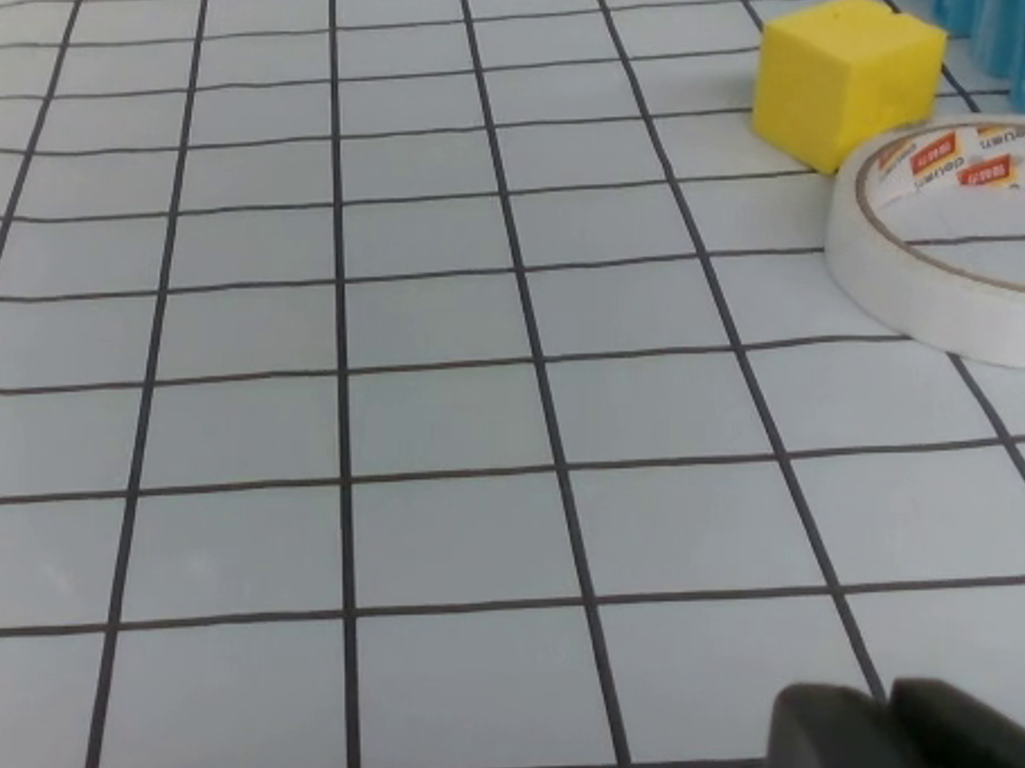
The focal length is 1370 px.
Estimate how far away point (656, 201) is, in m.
0.40
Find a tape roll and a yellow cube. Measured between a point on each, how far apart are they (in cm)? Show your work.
Tape roll: pixel (965, 239), depth ~ 37.8 cm
Yellow cube: pixel (841, 82), depth ~ 38.7 cm
Offset across the image ~ 5.5 cm
Depth offset = 38.7 - 37.8 = 0.9 cm
Straight-line distance = sqrt(offset across the image**2 + depth offset**2) = sqrt(5.5**2 + 0.9**2) = 5.6 cm
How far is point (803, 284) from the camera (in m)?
0.37
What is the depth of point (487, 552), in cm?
29.6
